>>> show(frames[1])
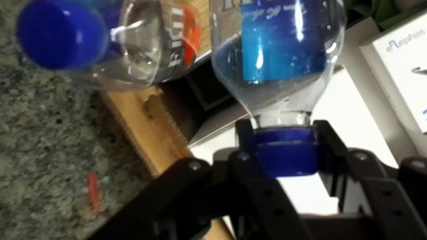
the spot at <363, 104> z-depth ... 24.5 cm
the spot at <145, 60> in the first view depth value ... 18.4 cm
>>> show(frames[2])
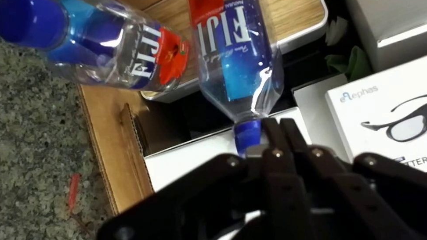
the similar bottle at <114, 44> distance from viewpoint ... 21.2 cm
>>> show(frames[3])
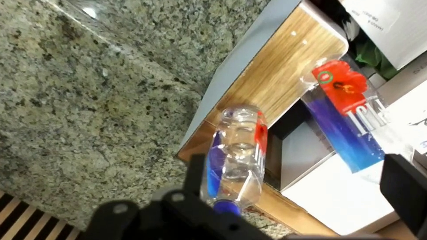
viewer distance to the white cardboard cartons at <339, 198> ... 42.5 cm
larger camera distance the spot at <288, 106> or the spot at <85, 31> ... the spot at <85, 31>
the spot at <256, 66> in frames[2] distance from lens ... 23.1 cm
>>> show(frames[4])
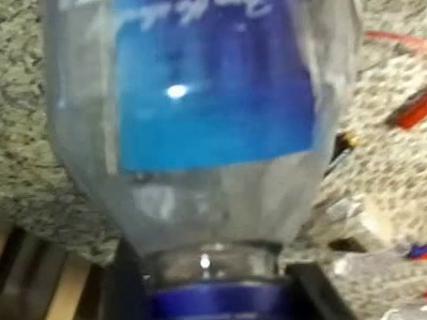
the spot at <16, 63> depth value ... 66.2 cm
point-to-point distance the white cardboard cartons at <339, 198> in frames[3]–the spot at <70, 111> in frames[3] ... 45.7 cm
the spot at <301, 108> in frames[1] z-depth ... 15.4 cm
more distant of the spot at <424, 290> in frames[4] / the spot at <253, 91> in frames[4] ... the spot at <424, 290> in frames[4]
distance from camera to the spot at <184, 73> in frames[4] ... 14.8 cm
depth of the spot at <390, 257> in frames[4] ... 70.7 cm
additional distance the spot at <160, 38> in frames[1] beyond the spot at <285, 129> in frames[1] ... 4.1 cm
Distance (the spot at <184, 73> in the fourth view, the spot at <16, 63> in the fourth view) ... 54.3 cm
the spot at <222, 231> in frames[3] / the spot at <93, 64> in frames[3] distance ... 48.7 cm
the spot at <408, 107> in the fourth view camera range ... 61.8 cm
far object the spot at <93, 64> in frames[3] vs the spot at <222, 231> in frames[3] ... the spot at <93, 64> in frames[3]
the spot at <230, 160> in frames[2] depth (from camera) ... 12.2 cm
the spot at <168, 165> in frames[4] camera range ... 15.1 cm
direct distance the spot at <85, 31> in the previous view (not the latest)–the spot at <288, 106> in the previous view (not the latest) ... 31.5 cm
